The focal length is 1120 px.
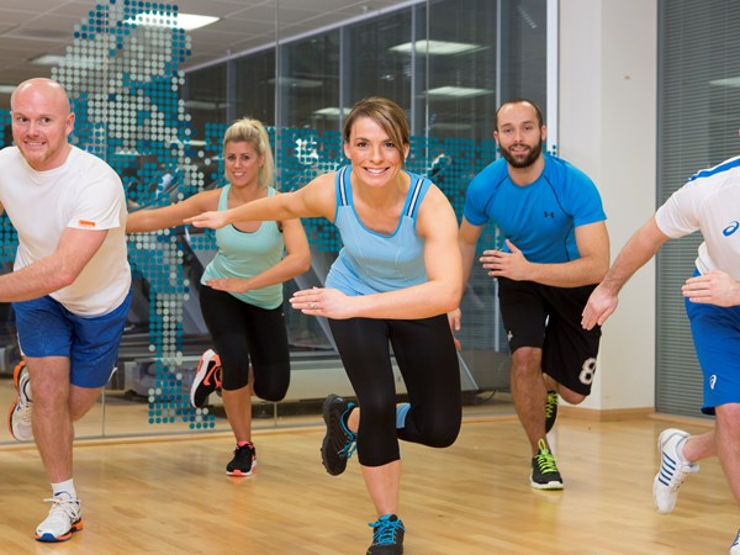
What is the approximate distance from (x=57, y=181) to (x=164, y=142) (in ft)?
7.45

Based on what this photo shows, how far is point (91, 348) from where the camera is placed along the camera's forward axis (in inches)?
149

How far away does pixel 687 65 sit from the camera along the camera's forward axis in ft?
22.6

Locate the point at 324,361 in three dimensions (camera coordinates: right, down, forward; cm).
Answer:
(-26, 49, 656)

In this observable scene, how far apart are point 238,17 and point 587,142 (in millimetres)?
2290

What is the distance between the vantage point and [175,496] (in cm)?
437

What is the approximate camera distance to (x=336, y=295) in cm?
294

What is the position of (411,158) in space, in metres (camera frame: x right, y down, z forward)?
(0.25, -0.72, 6.84)

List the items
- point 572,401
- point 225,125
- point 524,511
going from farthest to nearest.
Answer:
point 225,125, point 572,401, point 524,511

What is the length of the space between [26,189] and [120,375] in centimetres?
244

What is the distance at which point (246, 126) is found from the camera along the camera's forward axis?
486 centimetres

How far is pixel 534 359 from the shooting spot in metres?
4.62

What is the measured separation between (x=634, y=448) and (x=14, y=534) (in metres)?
3.24

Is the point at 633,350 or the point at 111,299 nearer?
the point at 111,299

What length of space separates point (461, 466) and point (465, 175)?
2.39 metres

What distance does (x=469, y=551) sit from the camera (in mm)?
3453

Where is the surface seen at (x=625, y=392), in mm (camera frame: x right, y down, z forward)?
(1591, 717, 6951)

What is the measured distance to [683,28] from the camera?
691 cm

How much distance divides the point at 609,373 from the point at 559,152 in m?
1.44

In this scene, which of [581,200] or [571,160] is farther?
[571,160]

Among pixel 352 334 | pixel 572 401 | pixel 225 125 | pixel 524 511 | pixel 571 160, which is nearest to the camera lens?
pixel 352 334

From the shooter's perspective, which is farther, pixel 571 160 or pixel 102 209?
pixel 571 160

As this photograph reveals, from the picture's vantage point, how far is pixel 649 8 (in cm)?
703
